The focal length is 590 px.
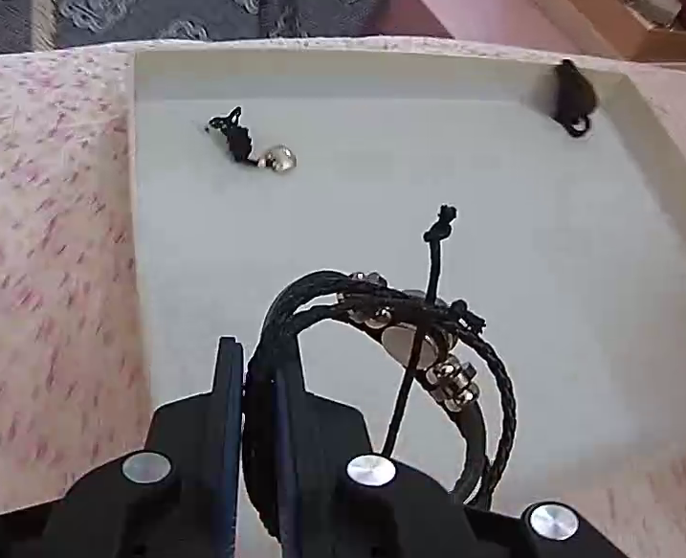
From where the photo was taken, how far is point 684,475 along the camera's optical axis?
0.832 feet

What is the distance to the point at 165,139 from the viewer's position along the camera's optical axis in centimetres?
27.3

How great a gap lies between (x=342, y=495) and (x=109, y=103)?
266 mm

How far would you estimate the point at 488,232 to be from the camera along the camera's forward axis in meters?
0.30

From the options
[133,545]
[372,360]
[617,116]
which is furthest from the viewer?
[617,116]

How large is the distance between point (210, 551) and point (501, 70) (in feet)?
1.09

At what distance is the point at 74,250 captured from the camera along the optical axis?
23.5 cm

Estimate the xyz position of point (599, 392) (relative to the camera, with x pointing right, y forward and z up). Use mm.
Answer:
(125, 266, -57)

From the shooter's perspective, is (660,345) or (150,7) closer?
(660,345)

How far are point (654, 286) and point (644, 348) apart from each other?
0.148ft

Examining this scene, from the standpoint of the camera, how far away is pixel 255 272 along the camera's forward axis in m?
0.25

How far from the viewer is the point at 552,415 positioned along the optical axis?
0.829 feet

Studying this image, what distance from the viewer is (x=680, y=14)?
1.841ft

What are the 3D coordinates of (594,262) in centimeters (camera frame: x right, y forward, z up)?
(14.0, 30.7, 0.6)

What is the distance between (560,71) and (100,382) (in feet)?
1.03

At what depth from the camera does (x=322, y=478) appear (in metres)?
0.08

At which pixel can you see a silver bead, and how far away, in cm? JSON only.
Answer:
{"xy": [285, 160], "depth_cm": 28.5}

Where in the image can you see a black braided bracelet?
[458, 367]

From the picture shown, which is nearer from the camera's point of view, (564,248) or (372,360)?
(372,360)
